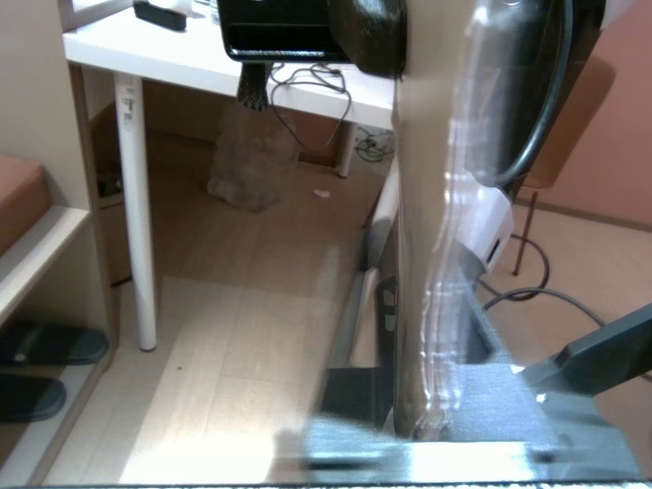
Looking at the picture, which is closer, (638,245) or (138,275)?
(138,275)

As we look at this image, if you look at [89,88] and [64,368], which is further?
[64,368]

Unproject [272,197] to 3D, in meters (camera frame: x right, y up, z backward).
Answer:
(-0.193, 0.171, -1.634)

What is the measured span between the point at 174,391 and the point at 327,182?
1110 millimetres

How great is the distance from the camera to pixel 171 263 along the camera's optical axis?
1.316 m

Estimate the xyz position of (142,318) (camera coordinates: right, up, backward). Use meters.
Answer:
(-0.414, -0.170, -1.026)

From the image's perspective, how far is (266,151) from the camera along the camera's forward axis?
1.517m

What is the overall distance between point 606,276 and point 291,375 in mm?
1486

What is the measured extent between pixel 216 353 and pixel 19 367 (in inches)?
15.73

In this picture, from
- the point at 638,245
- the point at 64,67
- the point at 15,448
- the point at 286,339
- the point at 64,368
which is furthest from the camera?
the point at 638,245

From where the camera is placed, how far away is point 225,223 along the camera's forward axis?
4.969 feet

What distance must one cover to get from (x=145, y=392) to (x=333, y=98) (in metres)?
0.778

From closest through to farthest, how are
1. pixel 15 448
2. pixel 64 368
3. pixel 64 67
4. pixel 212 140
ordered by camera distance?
pixel 64 67, pixel 15 448, pixel 64 368, pixel 212 140

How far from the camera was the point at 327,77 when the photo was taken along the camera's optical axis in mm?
701

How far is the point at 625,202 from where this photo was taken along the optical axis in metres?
2.075

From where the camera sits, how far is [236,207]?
159.4 cm

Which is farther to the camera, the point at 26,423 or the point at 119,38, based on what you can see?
the point at 26,423

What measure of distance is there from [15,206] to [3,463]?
46.2 centimetres

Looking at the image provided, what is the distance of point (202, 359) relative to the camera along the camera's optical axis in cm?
110.4

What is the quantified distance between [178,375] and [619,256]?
6.560ft

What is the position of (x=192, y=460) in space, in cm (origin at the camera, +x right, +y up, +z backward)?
(-27.5, -44.8, -91.8)

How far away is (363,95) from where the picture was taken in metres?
0.672

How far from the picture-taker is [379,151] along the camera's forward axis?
86.56 inches
